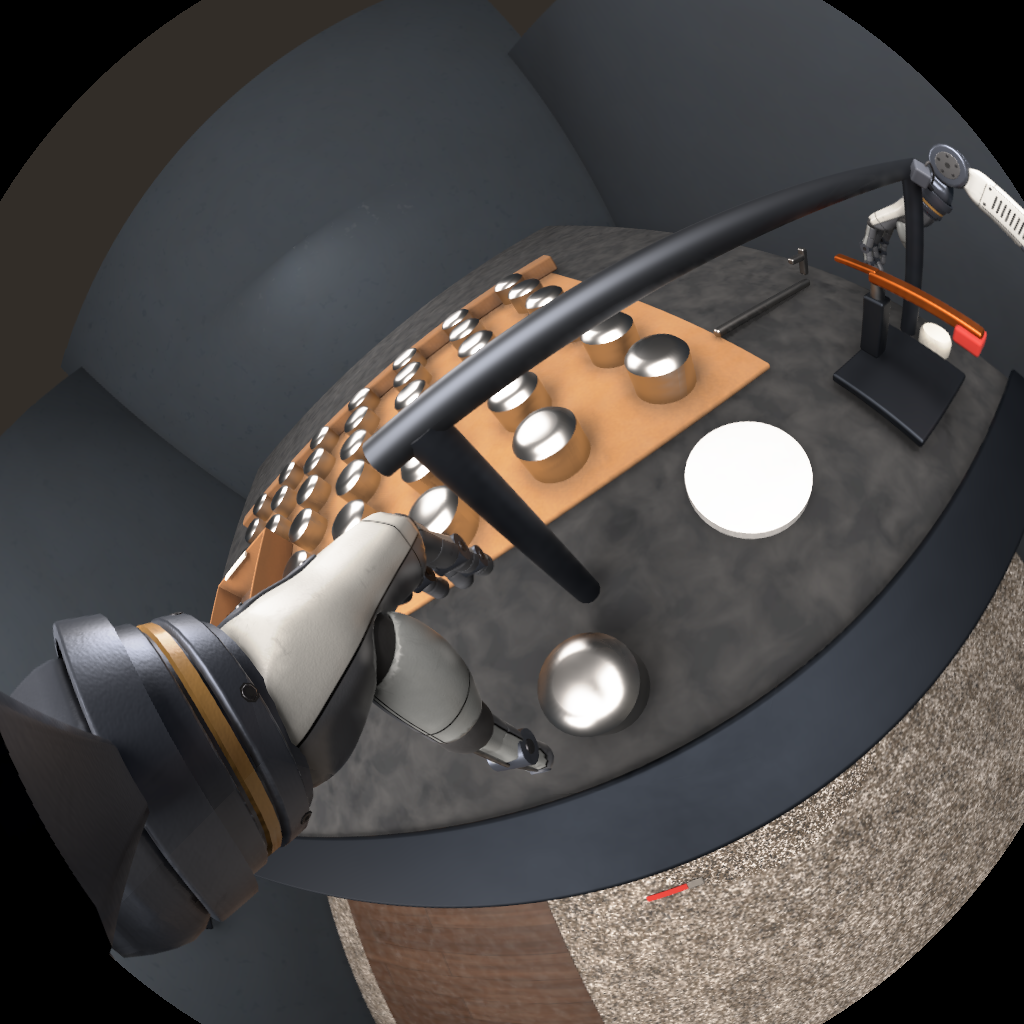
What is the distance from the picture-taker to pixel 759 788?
0.543 feet

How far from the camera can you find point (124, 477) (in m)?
1.148

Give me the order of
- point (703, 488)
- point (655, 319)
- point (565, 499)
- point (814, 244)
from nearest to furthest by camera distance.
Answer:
point (703, 488)
point (565, 499)
point (655, 319)
point (814, 244)

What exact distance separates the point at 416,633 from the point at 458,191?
80.10 inches

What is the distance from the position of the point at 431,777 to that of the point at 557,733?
16.4cm

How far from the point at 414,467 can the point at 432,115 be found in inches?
74.78

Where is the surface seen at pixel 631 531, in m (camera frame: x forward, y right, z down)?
(0.365, 0.126, 0.021)

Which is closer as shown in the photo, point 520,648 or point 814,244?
point 520,648

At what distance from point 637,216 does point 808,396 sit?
1762 millimetres

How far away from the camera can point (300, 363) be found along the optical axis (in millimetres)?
1641

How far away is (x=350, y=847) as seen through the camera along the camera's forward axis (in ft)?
0.936

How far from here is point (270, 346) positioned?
4.945ft

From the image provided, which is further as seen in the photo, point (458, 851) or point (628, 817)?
point (458, 851)

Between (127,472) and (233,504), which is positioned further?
(233,504)

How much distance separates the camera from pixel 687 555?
318mm

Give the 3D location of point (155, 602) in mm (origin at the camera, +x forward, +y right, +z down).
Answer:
(1088, -1712, 434)

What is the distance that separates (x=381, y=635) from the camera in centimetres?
8.8

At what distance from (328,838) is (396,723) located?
229 millimetres

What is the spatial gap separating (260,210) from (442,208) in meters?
0.936

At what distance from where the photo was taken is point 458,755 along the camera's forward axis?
1.063ft

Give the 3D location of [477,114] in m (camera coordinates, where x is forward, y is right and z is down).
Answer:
(0.986, -0.170, -1.955)

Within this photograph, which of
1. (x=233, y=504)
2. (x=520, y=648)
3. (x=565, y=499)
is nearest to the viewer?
(x=520, y=648)

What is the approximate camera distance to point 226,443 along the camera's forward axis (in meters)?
1.744
